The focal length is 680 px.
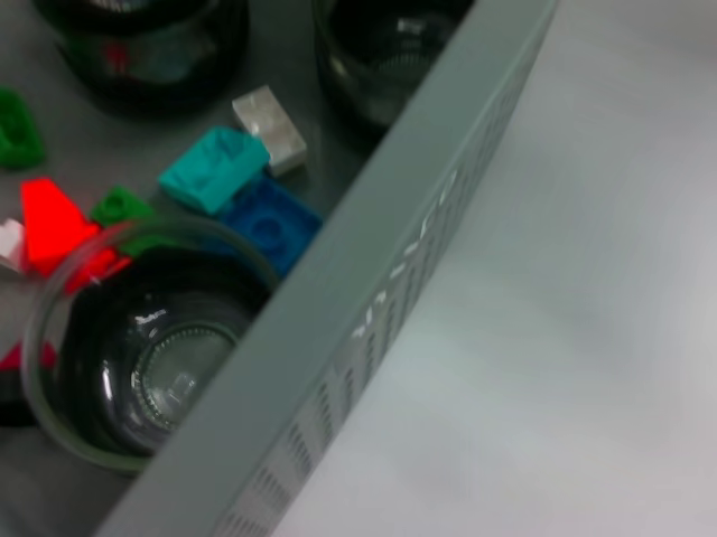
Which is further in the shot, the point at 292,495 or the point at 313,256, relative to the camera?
the point at 292,495

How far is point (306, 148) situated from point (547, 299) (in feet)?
0.360

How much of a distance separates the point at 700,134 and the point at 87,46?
23.6 cm

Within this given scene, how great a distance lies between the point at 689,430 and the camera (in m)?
0.236

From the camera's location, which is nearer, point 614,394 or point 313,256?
point 313,256

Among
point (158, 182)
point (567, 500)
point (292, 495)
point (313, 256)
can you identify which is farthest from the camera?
point (158, 182)

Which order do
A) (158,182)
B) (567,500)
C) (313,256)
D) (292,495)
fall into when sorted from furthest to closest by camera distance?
(158,182) → (567,500) → (292,495) → (313,256)

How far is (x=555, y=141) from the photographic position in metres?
0.277

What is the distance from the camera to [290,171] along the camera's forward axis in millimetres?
268

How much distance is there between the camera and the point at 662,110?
28.2 cm

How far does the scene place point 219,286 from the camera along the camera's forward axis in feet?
0.759

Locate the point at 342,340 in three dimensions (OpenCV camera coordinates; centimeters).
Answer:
(-0.1, 0.8, 8.5)

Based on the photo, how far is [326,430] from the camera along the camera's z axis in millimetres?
182

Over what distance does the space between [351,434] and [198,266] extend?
0.077m

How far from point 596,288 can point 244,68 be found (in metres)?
0.166

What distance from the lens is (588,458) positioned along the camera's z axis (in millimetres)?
232

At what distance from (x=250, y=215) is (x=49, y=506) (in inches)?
4.63

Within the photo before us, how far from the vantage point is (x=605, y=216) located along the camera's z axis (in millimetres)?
265

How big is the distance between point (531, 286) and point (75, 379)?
16.0 centimetres

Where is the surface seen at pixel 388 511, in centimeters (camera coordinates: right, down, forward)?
(1.2, 7.9, 22.6)

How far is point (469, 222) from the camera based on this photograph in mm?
264

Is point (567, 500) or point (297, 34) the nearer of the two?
point (567, 500)

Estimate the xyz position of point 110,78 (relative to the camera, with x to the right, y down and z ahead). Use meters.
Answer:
(-0.088, -0.071, 0.250)
